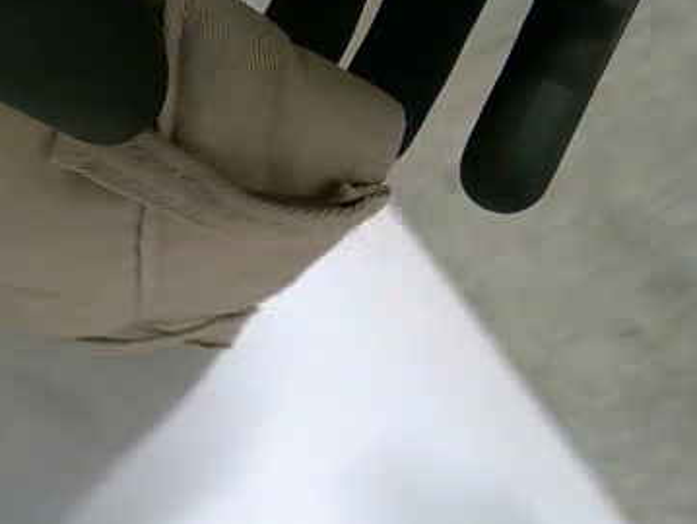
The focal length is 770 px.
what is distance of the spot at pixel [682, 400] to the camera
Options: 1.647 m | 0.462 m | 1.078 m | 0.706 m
0.706 m

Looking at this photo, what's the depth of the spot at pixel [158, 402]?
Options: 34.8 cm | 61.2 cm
34.8 cm

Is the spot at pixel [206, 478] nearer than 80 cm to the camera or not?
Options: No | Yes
Yes

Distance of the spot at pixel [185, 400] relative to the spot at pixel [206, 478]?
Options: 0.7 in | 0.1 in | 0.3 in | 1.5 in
1.5 in

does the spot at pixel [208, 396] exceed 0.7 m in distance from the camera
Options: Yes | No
No

